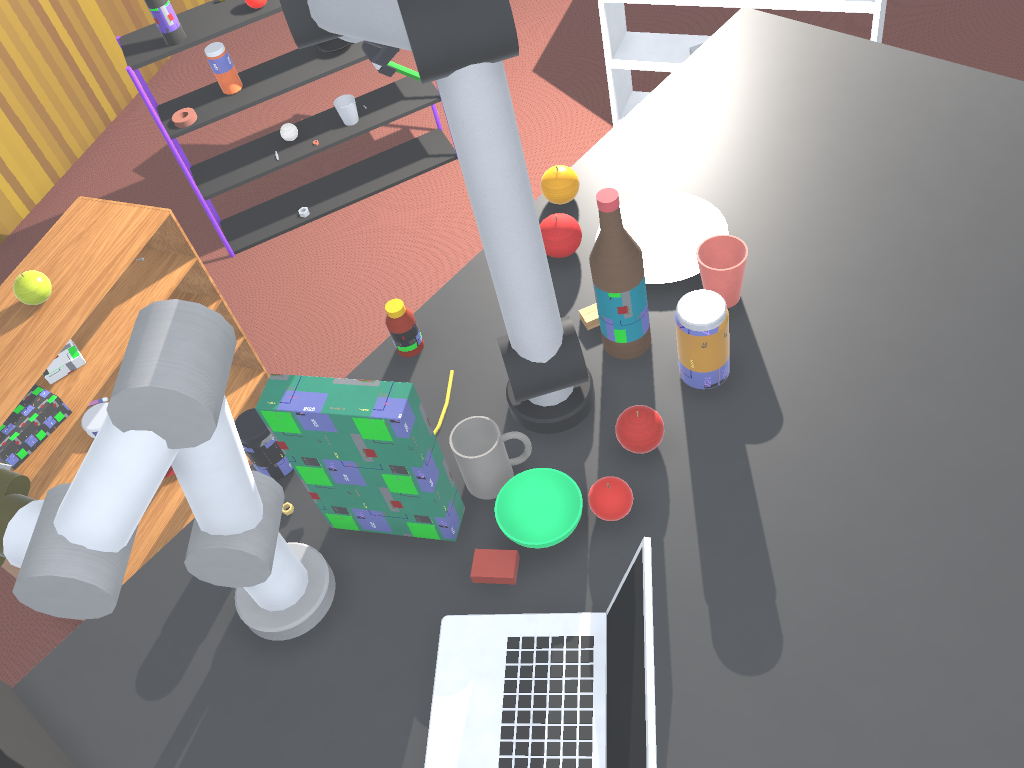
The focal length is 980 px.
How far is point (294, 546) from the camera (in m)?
1.379
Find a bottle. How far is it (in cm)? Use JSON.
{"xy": [403, 329], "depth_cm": 155.8}
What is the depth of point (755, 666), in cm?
119.3
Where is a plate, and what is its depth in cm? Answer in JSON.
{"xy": [670, 232], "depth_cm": 167.3}
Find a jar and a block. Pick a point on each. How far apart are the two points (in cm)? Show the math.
Jar: at (261, 446), depth ≈ 142.9 cm
Block: at (495, 566), depth ≈ 131.8 cm
Gap in the image plane ≈ 37.5 cm
Depth gap = 142.9 − 131.8 = 11.1 cm
Straight-line distance = √(gap in the image plane² + depth gap²) = √(37.5² + 11.1²) = 39.1 cm
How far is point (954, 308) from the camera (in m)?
1.472
